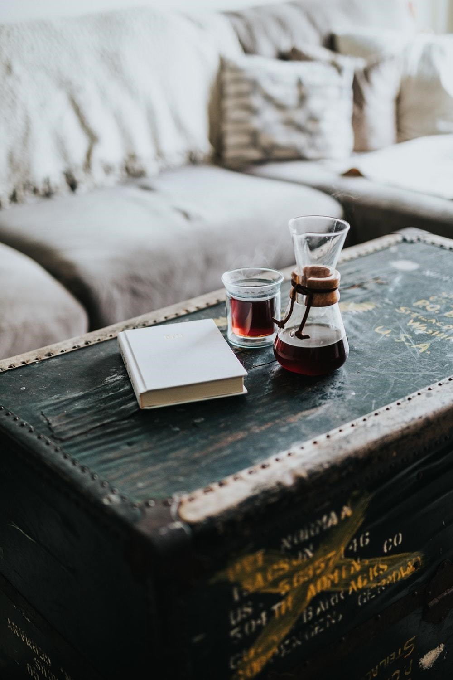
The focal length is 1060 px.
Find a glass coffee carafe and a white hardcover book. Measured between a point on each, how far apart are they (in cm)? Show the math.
Glass coffee carafe: at (314, 300), depth ≈ 141.4 cm
White hardcover book: at (180, 364), depth ≈ 142.1 cm
Gap across the image ≈ 19.8 cm
Depth gap = 142.1 − 141.4 = 0.7 cm
Total distance = √(gap across the image² + depth gap²) = √(19.8² + 0.7²) = 19.8 cm
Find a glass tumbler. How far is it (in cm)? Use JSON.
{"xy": [252, 305], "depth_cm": 151.7}
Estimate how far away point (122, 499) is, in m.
1.219
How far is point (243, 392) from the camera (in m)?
1.412
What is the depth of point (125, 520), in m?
1.187
